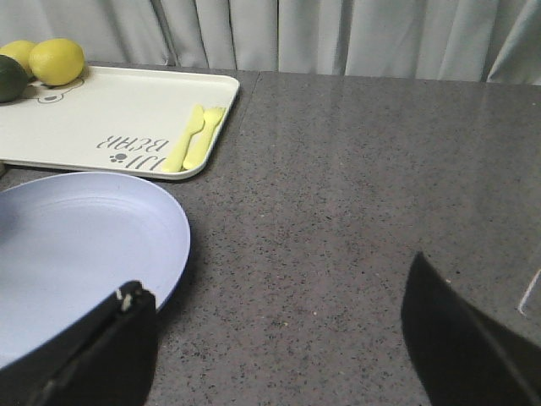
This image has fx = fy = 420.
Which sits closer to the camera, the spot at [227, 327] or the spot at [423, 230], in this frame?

The spot at [227, 327].

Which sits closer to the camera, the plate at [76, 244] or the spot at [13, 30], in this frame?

The plate at [76, 244].

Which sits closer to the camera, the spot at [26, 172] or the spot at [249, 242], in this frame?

The spot at [249, 242].

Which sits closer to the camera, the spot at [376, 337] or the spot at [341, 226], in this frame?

The spot at [376, 337].

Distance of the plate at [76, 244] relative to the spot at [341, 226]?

25.2 cm.

